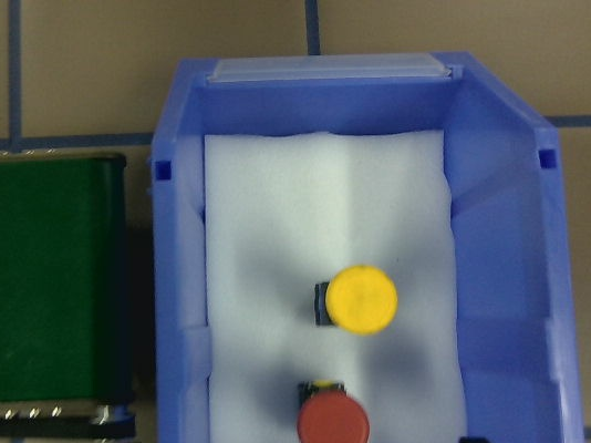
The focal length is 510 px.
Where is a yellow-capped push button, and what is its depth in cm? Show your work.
Location: (361, 294)
Opposite edges: (325, 299), (396, 299)
Span in pixels = 396 - 325 = 71 px
Physical span ~ 3.8 cm
Distance from the camera = focal length * physical span / span in pixels = 510 * 3.8 / 71 = 27.3 cm
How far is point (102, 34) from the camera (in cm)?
40.3
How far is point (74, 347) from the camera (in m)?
0.307
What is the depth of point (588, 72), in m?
0.396
